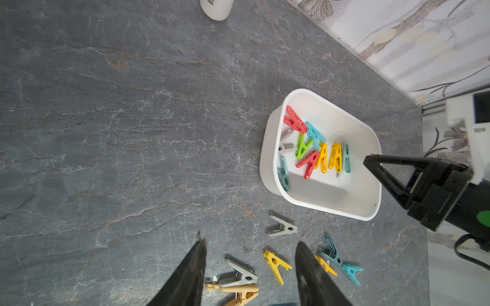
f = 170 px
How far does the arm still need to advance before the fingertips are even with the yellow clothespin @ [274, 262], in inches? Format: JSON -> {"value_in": 4.1}
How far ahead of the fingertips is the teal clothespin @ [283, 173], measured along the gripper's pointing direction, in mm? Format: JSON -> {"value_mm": 183}
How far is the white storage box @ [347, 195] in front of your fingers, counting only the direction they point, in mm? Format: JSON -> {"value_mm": 214}
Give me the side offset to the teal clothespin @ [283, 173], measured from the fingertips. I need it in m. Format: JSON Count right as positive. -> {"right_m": 0.060}
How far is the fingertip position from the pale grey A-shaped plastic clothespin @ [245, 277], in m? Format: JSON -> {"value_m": 0.192}
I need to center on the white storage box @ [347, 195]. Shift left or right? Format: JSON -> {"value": "right"}
